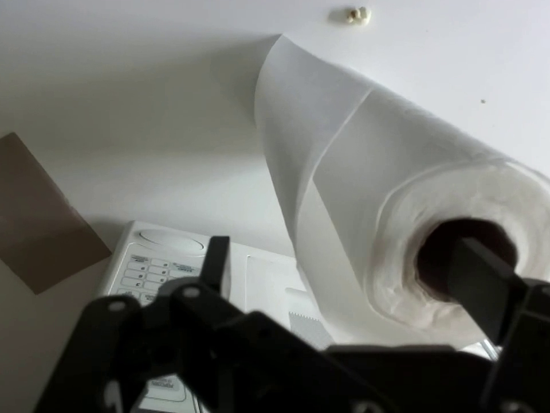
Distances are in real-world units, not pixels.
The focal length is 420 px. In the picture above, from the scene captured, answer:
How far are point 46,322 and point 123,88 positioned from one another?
0.302 metres

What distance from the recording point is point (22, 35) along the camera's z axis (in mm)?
364

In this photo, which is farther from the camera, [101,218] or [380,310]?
[101,218]

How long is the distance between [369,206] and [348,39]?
27.9 cm

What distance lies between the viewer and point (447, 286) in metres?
0.179

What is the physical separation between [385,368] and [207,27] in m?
0.358

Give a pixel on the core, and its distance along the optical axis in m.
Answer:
(433, 253), 0.176 m

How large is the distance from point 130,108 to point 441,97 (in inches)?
12.20

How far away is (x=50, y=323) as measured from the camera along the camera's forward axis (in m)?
0.497

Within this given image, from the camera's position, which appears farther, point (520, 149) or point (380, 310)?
point (520, 149)

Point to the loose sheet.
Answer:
(299,102)

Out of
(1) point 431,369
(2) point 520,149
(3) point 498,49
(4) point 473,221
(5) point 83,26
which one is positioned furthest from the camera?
(2) point 520,149

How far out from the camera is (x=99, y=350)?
0.091 metres

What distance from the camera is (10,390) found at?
539 millimetres

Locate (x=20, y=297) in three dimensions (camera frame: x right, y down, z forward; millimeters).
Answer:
(-296, 106, 477)

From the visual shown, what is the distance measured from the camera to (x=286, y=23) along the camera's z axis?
0.384 m

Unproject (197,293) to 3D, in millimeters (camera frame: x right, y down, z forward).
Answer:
(-21, 24, 114)

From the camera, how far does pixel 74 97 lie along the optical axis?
39.2 cm

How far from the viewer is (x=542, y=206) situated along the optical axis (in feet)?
0.542
